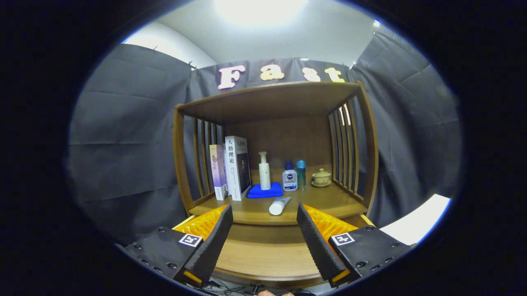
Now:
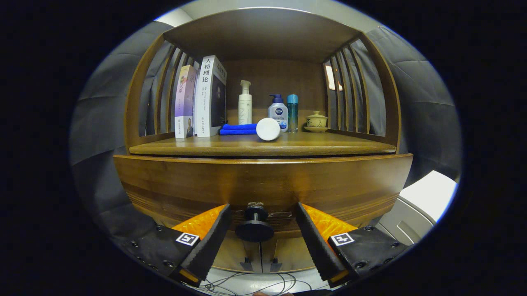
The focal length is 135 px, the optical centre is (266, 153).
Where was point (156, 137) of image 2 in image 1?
[203, 199]
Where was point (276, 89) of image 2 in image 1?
[289, 146]
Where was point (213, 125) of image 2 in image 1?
[242, 190]
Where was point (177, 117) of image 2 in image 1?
[216, 187]
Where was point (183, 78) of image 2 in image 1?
[214, 157]
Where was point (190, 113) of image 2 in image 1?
[224, 182]
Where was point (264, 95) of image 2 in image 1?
[279, 154]
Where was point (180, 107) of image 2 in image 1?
[217, 180]
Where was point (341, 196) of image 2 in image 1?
hidden
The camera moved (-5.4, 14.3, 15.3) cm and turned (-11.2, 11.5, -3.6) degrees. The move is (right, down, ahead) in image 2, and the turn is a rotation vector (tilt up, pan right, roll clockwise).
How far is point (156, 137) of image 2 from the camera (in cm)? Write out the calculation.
Same point in image 1: (203, 199)
Lens distortion: too large to triangulate
Depth by eye ≈ 25.1 cm
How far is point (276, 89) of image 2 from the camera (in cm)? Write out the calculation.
Same point in image 1: (289, 146)
Lens distortion: too large to triangulate
Depth by eye ≈ 46.6 cm
